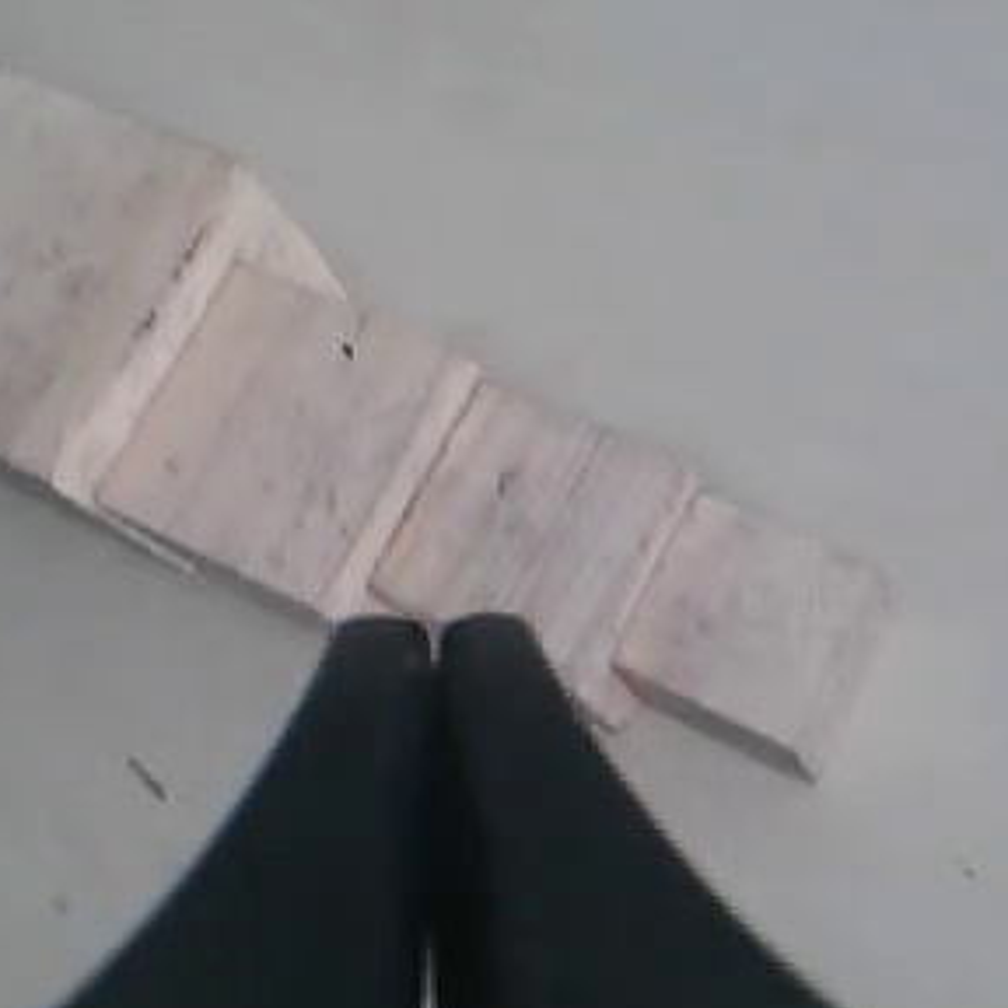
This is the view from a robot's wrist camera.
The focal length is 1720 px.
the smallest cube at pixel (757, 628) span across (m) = 0.046
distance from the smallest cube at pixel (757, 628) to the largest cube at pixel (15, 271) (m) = 0.170
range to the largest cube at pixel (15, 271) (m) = 0.369
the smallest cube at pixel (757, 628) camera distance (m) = 0.334
